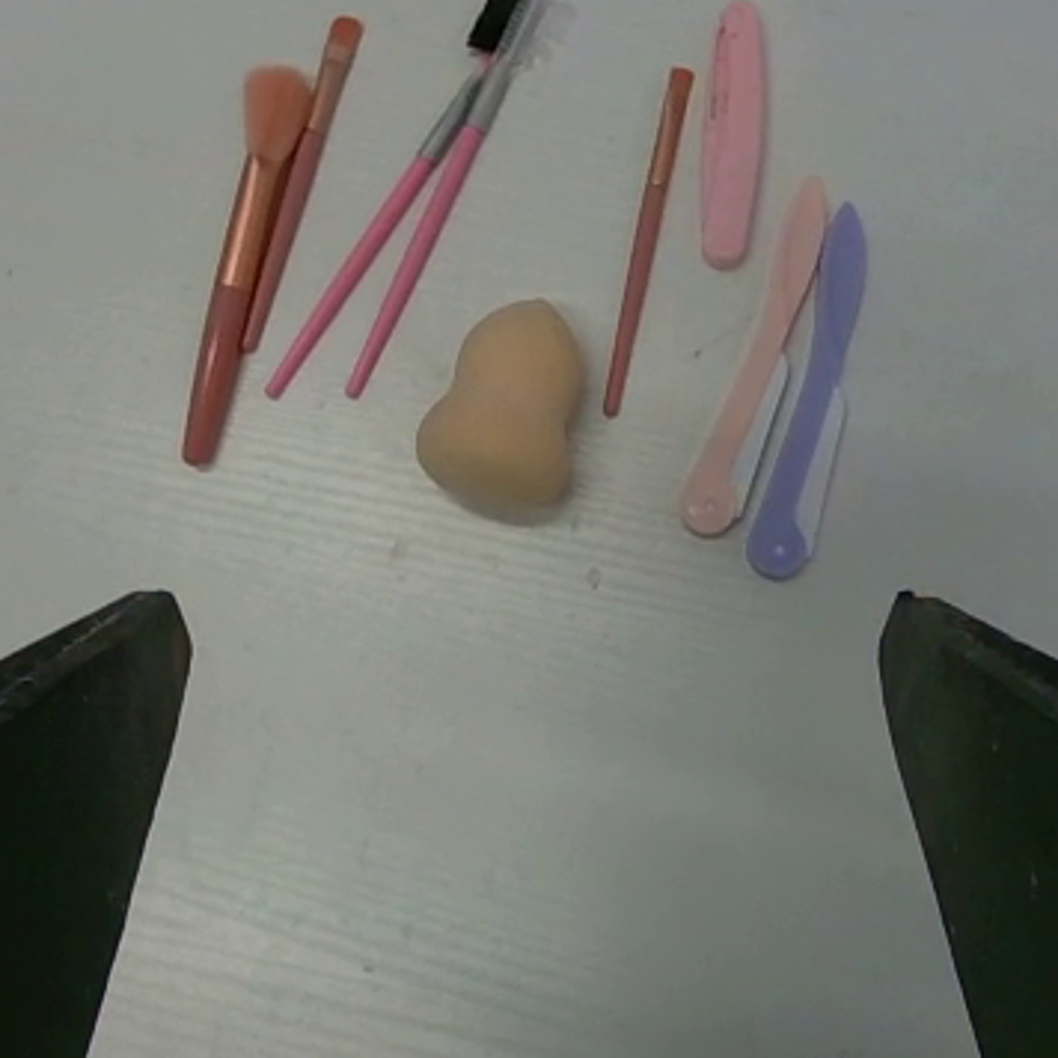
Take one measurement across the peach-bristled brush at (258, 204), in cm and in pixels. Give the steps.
True size ≈ 11.1 cm
Opposite edges: (214, 457), (282, 67)
Size in pixels = √((282 − 214)² + (457 − 67)²) = 396 px
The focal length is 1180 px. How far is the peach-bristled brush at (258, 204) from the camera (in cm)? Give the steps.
Depth = focal length × true size ÷ size in pixels = 1180 × 11.1 ÷ 396 = 33.1 cm
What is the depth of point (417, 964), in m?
0.294
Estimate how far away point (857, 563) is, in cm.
30.5
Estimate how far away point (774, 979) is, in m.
0.287
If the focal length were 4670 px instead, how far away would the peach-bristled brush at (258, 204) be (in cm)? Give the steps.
Depth = focal length × true size ÷ size in pixels = 4670 × 11.1 ÷ 396 = 130.9 cm
